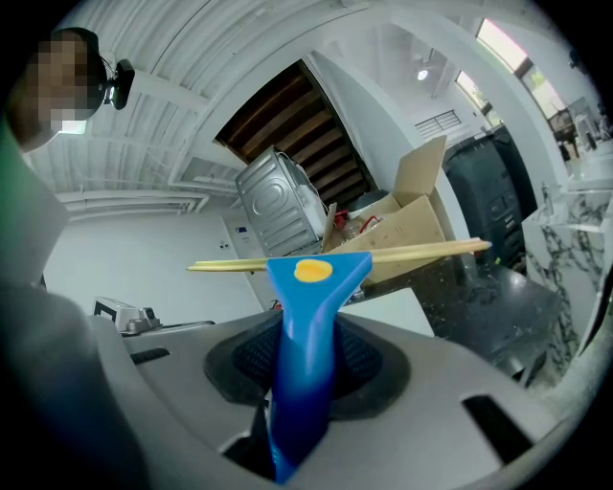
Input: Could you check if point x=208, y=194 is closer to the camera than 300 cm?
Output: Yes.
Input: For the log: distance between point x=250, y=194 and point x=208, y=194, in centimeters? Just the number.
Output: 146.5
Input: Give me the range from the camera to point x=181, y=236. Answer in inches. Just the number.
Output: 71.3
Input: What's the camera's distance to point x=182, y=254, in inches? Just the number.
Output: 68.4
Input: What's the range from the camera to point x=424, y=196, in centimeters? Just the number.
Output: 45.3
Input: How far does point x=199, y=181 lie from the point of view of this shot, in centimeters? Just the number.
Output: 168.9
